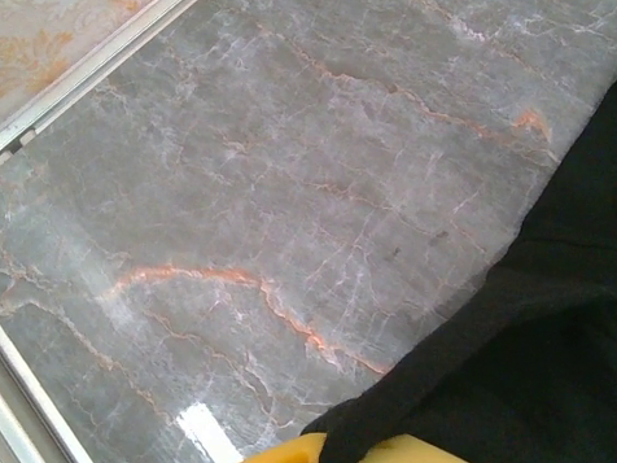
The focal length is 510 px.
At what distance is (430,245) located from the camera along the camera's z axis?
0.795 ft

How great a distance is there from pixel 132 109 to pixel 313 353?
0.161 meters

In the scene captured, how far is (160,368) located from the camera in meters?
0.249

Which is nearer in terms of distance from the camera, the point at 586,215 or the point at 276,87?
the point at 586,215

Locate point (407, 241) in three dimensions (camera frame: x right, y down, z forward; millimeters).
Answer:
(48, 5, 244)

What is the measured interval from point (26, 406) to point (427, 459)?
0.818 ft

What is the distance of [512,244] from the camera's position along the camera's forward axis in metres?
0.235

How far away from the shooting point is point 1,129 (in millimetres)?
307

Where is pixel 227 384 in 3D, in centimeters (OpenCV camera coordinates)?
(-3.9, 7.4, 24.3)

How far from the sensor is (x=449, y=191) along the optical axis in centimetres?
24.6

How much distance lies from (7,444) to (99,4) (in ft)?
0.822

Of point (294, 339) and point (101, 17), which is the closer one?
point (294, 339)

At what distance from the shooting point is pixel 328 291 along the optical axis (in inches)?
9.65

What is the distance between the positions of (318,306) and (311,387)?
38 millimetres

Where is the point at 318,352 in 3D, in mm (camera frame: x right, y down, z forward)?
(5, 57, 240)

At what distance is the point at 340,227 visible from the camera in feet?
0.822

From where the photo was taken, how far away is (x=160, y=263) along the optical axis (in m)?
0.260

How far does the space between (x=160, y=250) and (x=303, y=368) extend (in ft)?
0.309

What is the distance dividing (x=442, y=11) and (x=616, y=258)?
0.149m

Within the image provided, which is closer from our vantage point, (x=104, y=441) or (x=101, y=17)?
(x=104, y=441)

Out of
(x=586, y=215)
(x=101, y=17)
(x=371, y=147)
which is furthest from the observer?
(x=101, y=17)

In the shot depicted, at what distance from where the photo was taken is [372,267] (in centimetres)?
24.4

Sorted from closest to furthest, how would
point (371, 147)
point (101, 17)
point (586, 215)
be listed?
1. point (586, 215)
2. point (371, 147)
3. point (101, 17)
